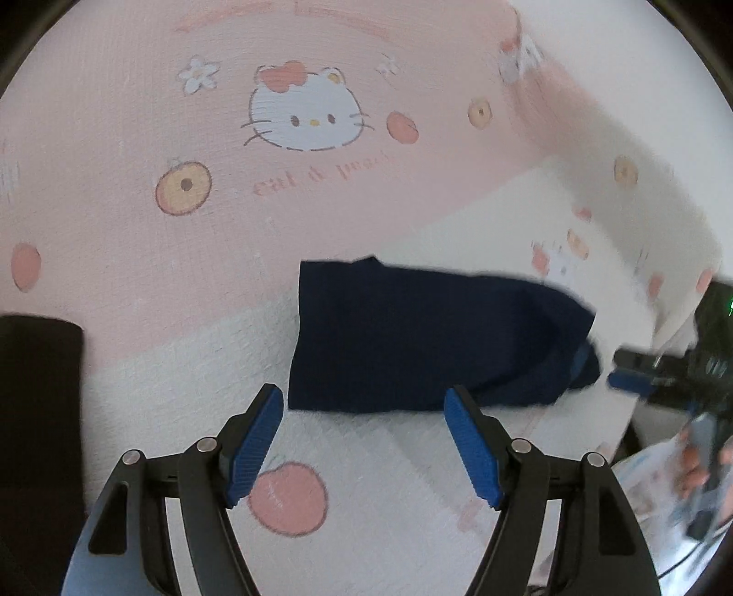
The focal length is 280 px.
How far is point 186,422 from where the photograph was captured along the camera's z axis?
0.534ft

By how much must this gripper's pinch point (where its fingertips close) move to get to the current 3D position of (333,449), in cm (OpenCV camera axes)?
(-2.1, 6.1, 4.5)

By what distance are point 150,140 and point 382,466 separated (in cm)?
37.9

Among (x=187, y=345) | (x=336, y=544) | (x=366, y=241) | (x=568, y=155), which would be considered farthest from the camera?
(x=568, y=155)

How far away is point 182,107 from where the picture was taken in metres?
0.196

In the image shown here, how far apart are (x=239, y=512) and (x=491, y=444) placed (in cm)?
17.2

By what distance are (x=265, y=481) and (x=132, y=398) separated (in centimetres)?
12.6

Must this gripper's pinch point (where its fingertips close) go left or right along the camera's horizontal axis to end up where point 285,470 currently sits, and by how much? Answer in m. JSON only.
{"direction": "left", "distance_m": 0.053}

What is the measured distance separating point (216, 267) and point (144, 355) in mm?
99

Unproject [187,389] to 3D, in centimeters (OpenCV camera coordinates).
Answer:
(-13.2, 6.0, 17.5)

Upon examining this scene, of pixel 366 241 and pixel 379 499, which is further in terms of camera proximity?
pixel 366 241

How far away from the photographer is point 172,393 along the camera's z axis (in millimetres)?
170

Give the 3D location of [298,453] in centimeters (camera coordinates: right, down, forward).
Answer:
(-4.5, 9.8, 17.1)

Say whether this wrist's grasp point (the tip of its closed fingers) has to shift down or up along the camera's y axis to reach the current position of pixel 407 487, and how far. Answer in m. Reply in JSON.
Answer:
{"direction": "down", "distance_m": 0.090}

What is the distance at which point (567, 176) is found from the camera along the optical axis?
0.443 m

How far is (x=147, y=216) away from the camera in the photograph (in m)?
0.209

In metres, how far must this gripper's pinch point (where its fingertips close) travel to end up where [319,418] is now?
0.076

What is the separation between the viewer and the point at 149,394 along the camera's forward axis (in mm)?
164

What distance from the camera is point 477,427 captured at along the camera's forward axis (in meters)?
0.078

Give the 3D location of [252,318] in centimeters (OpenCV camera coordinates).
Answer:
(-9.0, 0.7, 21.4)

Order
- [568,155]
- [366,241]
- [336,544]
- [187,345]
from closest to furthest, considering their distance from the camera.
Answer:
[336,544] → [187,345] → [366,241] → [568,155]

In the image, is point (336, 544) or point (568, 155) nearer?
point (336, 544)

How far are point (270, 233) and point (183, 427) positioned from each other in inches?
7.25

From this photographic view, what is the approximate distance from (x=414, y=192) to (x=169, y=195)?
10.91 inches

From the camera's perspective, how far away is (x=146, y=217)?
0.208 meters

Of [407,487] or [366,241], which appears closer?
[407,487]

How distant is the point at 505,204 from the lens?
1.177 feet
